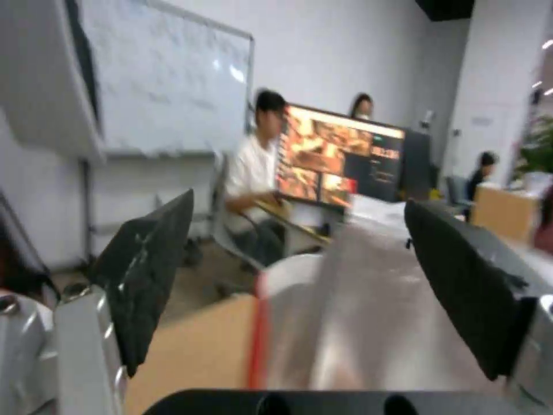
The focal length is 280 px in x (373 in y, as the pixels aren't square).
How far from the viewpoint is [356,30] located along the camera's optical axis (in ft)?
12.98

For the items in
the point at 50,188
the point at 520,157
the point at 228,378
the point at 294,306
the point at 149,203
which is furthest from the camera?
the point at 520,157

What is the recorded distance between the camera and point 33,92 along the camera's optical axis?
119.1 centimetres

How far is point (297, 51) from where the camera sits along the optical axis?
11.071 ft

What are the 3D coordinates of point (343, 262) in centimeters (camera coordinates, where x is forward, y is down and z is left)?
(36.9, 5.3, -8.8)

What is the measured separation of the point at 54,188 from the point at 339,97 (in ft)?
11.10

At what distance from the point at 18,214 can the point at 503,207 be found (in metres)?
3.96

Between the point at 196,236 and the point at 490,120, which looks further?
the point at 490,120

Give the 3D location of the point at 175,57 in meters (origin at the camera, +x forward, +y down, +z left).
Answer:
(2.499, -1.020, 0.902)

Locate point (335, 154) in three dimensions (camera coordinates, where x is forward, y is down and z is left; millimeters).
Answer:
(1399, -203, -296)

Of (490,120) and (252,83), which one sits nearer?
(252,83)

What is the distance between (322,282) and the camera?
1.183ft

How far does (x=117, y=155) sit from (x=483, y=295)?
108.84 inches

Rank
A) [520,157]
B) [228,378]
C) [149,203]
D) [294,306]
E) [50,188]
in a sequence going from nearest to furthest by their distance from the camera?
1. [294,306]
2. [228,378]
3. [50,188]
4. [149,203]
5. [520,157]

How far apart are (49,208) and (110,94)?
2.696 feet

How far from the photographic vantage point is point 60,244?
89.65 inches

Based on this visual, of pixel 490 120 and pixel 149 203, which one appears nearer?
pixel 149 203

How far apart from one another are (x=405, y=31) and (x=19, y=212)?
5.41m

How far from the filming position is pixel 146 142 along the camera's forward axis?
2437mm

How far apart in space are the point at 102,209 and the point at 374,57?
4.02 meters

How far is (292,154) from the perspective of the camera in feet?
4.58

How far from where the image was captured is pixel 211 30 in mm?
2660

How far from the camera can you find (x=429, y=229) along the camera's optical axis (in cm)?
11.2
